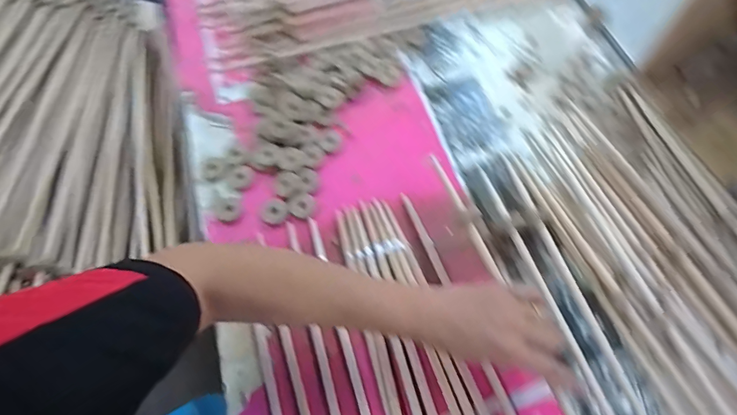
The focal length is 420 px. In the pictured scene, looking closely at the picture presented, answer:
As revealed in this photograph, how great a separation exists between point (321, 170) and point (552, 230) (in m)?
0.310

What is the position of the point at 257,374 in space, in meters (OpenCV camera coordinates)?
(-0.127, 0.191, 0.475)

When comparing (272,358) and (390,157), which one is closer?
(272,358)

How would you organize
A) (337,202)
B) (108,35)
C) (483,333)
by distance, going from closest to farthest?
(483,333) → (337,202) → (108,35)

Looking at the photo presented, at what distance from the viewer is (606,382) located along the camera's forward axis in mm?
452

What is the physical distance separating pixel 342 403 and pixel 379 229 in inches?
8.09

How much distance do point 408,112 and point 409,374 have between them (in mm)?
358

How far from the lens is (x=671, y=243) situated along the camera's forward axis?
0.487 meters

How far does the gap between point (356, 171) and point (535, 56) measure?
0.333 meters

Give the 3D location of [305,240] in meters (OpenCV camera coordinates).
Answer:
(-0.080, 0.042, 0.532)

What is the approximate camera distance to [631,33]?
2.105 ft

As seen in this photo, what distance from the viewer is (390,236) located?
1.728ft

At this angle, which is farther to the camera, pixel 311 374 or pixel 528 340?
pixel 311 374

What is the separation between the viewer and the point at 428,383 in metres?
0.454

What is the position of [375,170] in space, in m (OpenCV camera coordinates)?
(0.010, -0.053, 0.590)

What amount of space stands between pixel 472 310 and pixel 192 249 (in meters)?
0.263

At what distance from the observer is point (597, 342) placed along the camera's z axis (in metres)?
0.467

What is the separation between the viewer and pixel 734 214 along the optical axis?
488mm

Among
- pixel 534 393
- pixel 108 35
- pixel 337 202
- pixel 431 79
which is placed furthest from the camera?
pixel 108 35

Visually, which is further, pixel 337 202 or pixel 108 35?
pixel 108 35

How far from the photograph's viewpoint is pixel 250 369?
477mm

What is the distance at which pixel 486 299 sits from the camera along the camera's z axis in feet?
1.321

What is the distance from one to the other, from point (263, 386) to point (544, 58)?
60.6 cm
